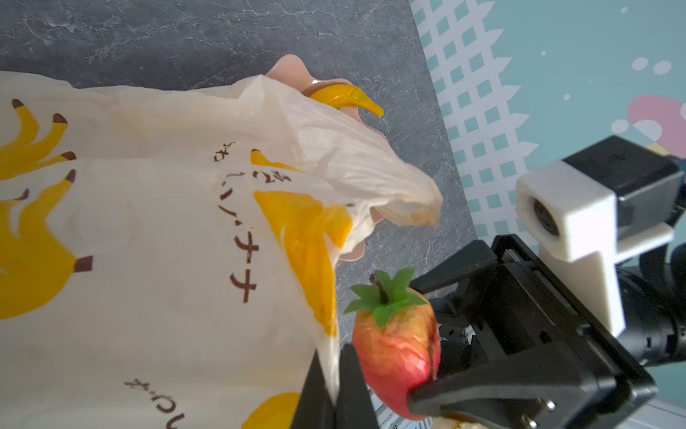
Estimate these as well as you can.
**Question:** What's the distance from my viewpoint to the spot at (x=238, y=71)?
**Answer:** 37.5 cm

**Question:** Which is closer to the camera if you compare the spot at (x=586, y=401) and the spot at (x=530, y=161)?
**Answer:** the spot at (x=586, y=401)

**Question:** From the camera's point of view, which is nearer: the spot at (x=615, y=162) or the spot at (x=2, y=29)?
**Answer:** the spot at (x=615, y=162)

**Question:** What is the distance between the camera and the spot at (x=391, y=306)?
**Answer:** 16.5 cm

